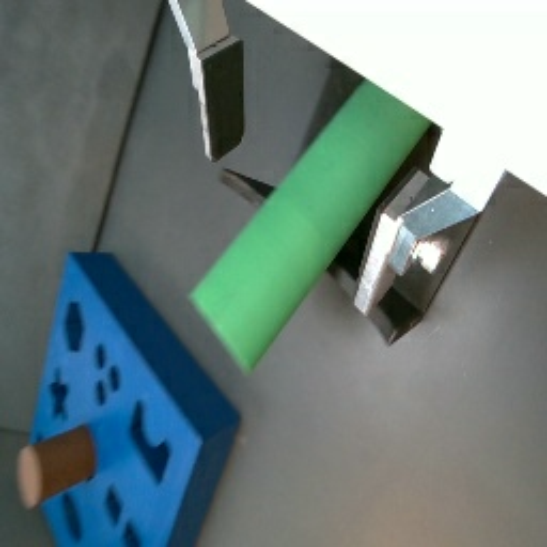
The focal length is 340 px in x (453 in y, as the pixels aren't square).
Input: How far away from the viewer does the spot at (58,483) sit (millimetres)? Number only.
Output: 301
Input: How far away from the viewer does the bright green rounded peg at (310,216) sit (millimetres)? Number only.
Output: 159
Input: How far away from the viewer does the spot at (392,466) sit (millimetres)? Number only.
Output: 219
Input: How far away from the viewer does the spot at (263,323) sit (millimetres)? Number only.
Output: 151
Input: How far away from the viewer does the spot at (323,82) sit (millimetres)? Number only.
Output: 244
